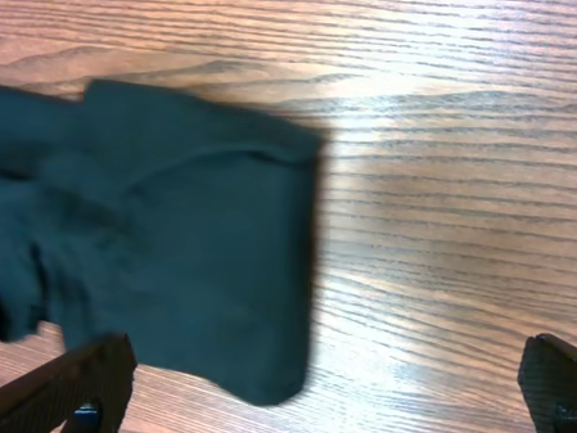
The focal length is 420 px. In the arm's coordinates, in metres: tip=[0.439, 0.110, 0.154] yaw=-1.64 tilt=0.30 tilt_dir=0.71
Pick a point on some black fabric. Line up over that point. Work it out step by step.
Black fabric: at (117, 203)
Spot straight below the gripper: (384, 204)
Gap right in the image ~ -0.185 m
Gap up in the image ~ -0.009 m
Image right, in the arm's axes = (cos(yaw), sin(yaw)) = (cos(-1.64), sin(-1.64)) = (-0.069, -0.998)
Image up, in the arm's axes = (-sin(yaw), cos(yaw)) = (0.998, -0.069)
Move = gap right * image right + gap up * image up = -0.185 * (-0.069, -0.998) + (-0.009) * (0.998, -0.069) = (0.004, 0.185) m
New position = tip + move = (0.439, 0.110) + (0.004, 0.185) = (0.443, 0.295) m
Length of the move = sqrt(0.004**2 + 0.185**2) = 0.185 m
Lined up to begin with (within 0.02 m)? 0.185 >= 0.02, so no
